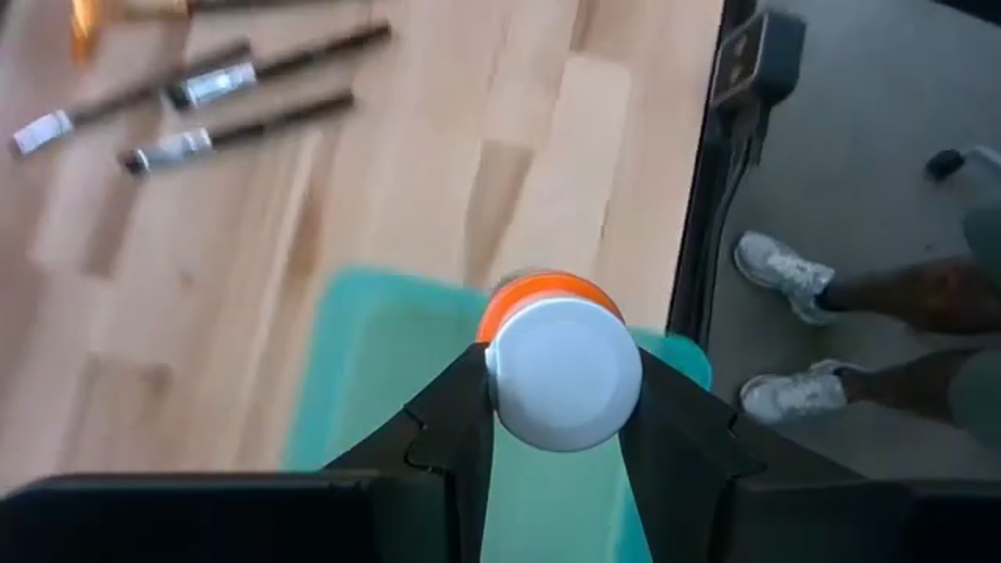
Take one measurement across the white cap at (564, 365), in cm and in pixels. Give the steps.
True span ≈ 2.7 cm
Edges: (552, 299), (579, 449)
Apparent span = √((579 − 552)² + (449 − 299)²) = 152 px
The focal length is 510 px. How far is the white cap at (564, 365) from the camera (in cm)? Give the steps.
Distance from the camera = focal length × true span / apparent span = 510 × 2.7 / 152 = 9.1 cm
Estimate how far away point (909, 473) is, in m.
1.216
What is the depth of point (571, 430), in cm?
8.9
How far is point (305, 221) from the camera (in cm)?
29.4
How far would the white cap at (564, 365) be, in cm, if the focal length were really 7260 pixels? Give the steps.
Distance from the camera = focal length × true span / apparent span = 7260 × 2.7 / 152 = 129.0 cm
